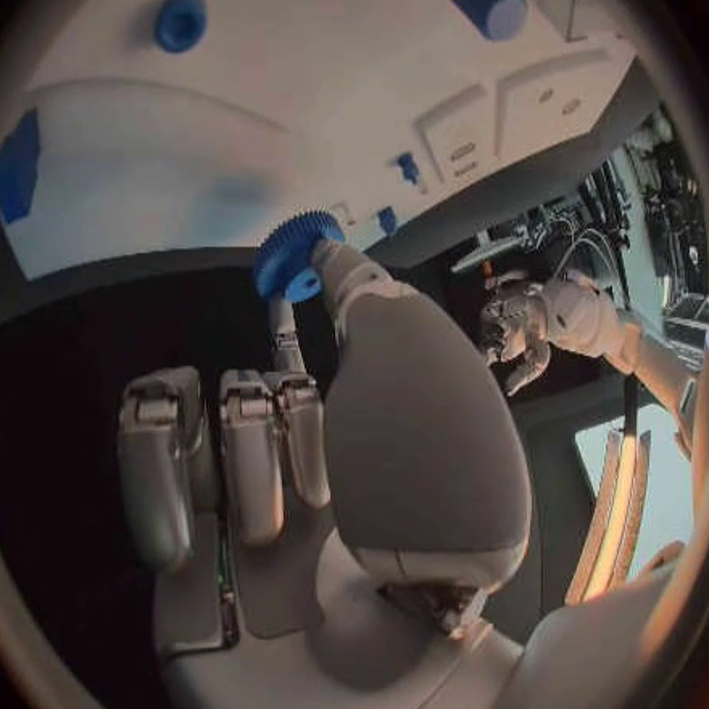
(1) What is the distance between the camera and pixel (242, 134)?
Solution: 0.076 m.
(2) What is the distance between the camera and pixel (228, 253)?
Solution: 0.176 m.
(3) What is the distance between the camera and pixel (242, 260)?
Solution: 0.200 m.
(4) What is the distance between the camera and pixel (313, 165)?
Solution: 0.123 m.
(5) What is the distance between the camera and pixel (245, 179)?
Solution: 0.106 m.
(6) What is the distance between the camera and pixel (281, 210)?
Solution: 0.154 m.
